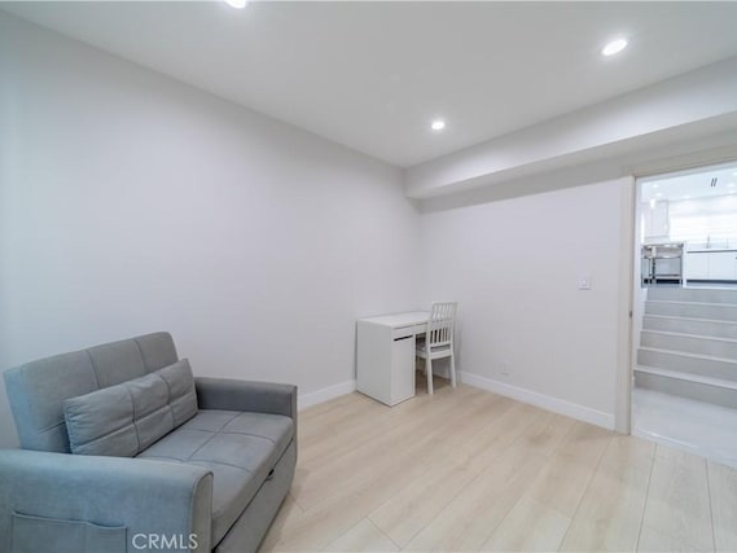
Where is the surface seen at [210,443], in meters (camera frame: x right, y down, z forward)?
(-0.74, 0.79, 1.40)

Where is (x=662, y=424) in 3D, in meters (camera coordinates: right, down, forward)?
(2.44, 1.22, 2.46)

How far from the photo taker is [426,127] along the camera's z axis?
2.64m

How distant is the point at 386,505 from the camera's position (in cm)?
162

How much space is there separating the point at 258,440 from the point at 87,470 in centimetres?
61

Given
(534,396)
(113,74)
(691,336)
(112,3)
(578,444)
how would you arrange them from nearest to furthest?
(112,3), (113,74), (578,444), (534,396), (691,336)

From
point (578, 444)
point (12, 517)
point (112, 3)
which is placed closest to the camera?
point (12, 517)

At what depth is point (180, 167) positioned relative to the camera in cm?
204

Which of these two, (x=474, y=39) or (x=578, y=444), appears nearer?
(x=474, y=39)

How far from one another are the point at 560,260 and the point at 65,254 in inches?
140

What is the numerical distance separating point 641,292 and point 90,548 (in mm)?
5626

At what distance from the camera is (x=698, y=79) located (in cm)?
182

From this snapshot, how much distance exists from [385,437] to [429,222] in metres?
2.50

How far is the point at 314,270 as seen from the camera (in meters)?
2.80

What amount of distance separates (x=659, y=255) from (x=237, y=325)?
27.0 ft

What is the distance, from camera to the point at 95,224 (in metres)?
1.74

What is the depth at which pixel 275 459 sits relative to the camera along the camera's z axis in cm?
145

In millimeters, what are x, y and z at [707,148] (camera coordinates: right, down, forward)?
(2324, -879, 2032)

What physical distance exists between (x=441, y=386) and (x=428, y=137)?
2.60 m

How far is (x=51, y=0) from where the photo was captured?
1445 mm

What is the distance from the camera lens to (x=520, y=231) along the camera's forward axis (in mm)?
2945

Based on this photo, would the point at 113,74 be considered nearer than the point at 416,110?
Yes
